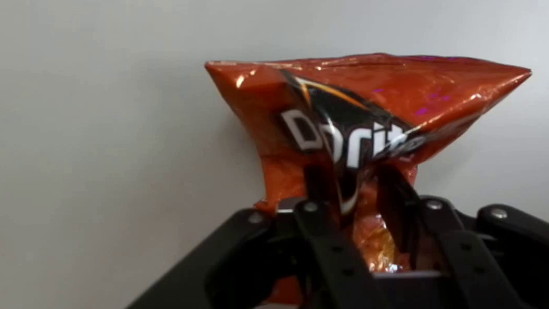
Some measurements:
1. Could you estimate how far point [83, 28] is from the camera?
19.1 centimetres.
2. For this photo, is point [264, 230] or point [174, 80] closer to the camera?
Point [264, 230].
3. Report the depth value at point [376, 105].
13.6 centimetres.
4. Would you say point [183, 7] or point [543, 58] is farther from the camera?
Point [543, 58].
